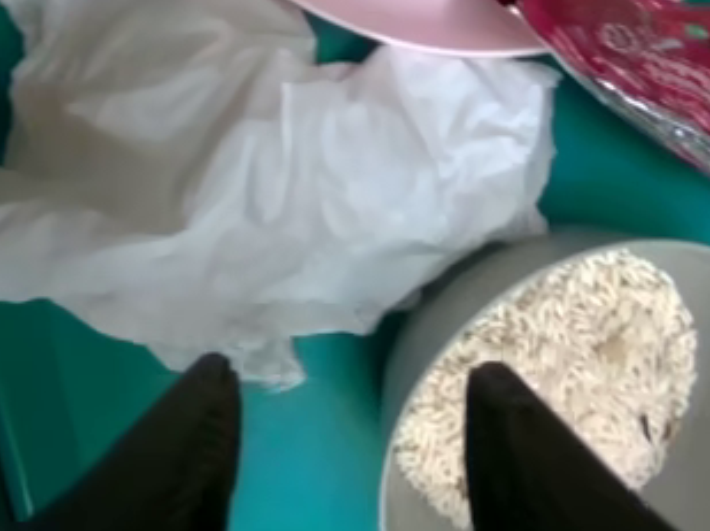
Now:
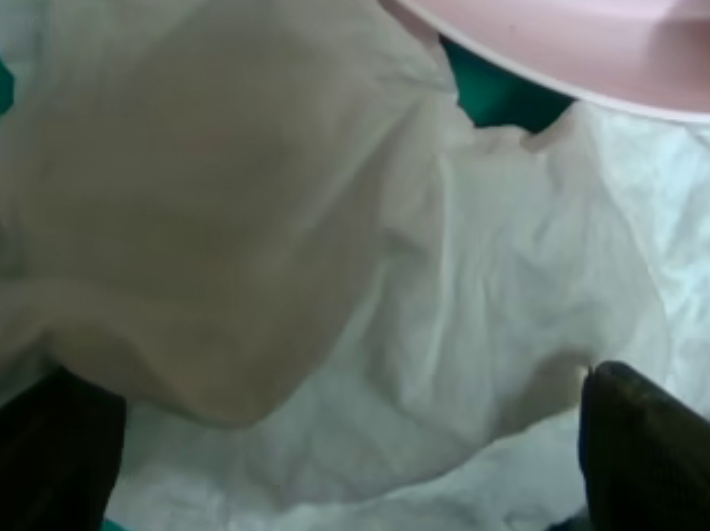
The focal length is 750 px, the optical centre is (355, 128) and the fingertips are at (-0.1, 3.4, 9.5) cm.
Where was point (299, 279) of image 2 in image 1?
[205, 152]
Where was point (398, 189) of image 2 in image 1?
[262, 101]
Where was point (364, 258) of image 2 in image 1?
[238, 138]
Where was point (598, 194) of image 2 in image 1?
[390, 103]
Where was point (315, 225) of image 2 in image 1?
[213, 122]
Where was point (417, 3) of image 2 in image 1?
out of view
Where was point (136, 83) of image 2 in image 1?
[103, 37]
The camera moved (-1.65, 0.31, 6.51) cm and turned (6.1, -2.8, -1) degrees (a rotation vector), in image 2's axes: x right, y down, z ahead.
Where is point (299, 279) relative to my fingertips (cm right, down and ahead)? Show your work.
In image 1: (205, 152)
Lens distortion: small
Corrected for the turn = (205, 152) rotated by (-6.1, 2.8, 1) degrees = (241, 230)
Parallax in x = 241 - 299 = -58 px
Pixels from centre = 241 - 355 = -114 px
Depth = (focal length * move right - pixels from centre * move ahead) / parallax = (750 * (-1.65) - (-114) * 6.51) / (-58) = (-1237.5 - (-742.14)) / (-58) = -495.36 / (-58) = 8.5 cm
Right of the camera = (x - centre x) * depth / focal length = (299 - 355) * 8.5 / 750 = -0.6 cm
Down from the camera = (y - centre y) * depth / focal length = (279 - 128) * 8.5 / 750 = 1.7 cm
From the fingertips = (right, down, depth) - fingertips = (-0.6, 1.7, 8.5) - (-0.1, 3.4, 9.5) = (-0.5, -1.7, -1.0) cm
Would the fingertips close on that exact spot? no
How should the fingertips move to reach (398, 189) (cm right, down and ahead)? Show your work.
In image 1: (262, 101)
Lens distortion: small
Corrected for the turn = (262, 101) rotated by (-6.1, 2.8, 1) degrees = (299, 180)
Parallax in x = 299 - 398 = -99 px
Pixels from centre = 299 - 355 = -56 px
Depth = (focal length * move right - pixels from centre * move ahead) / parallax = (750 * (-1.65) - (-56) * 6.51) / (-99) = (-1237.5 - (-364.56)) / (-99) = -872.94 / (-99) = 8.8 cm
Right of the camera = (x - centre x) * depth / focal length = (398 - 355) * 8.8 / 750 = 0.5 cm
Down from the camera = (y - centre y) * depth / focal length = (189 - 128) * 8.8 / 750 = 0.7 cm
From the fingertips = (right, down, depth) - fingertips = (0.5, 0.7, 8.8) - (-0.1, 3.4, 9.5) = (0.6, -2.7, -0.7) cm
Would the fingertips close on that exact spot? no
